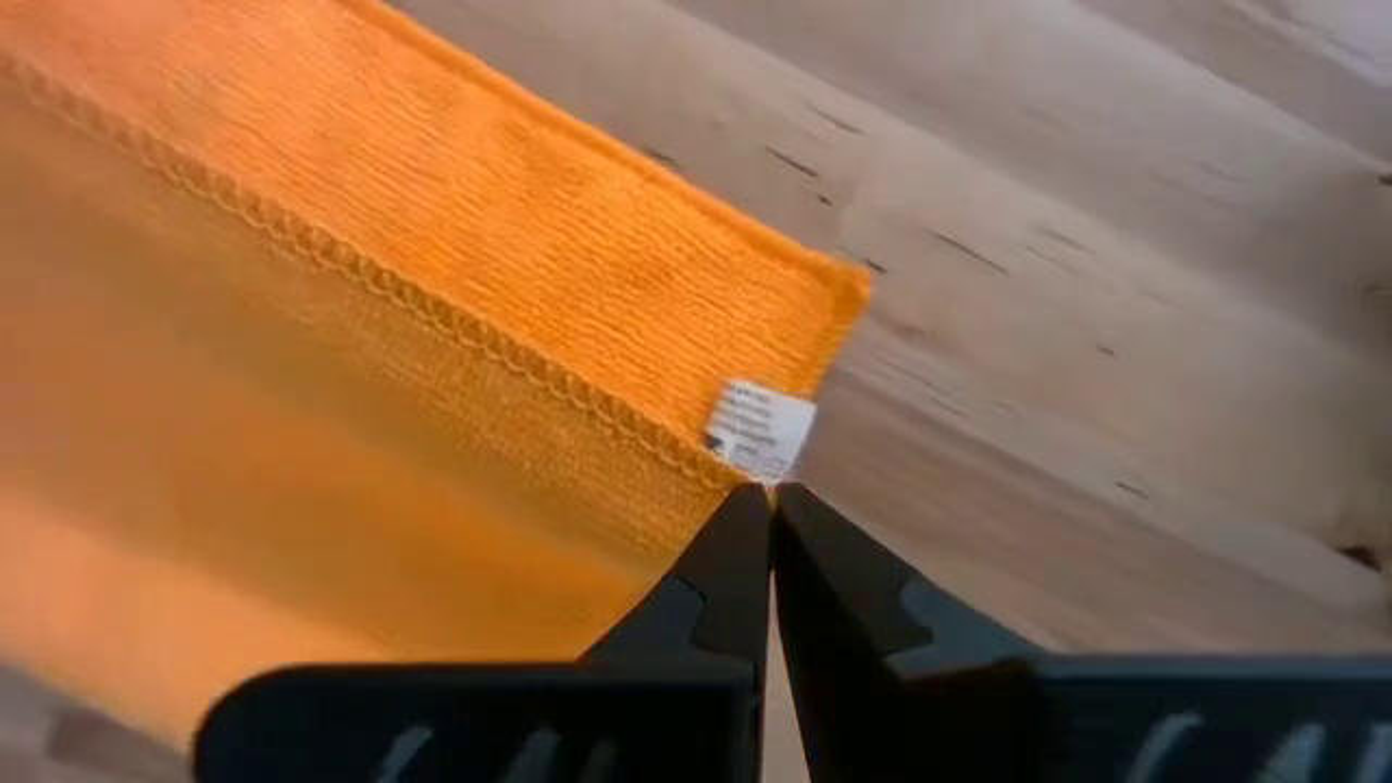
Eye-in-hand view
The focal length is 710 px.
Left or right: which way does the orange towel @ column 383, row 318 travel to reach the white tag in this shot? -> Right
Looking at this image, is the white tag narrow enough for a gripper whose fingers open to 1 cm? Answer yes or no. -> No
